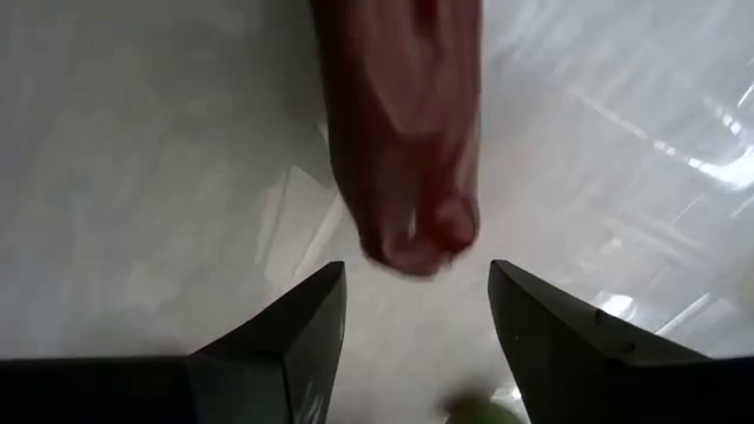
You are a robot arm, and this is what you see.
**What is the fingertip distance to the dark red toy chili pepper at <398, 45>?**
~6.1 cm

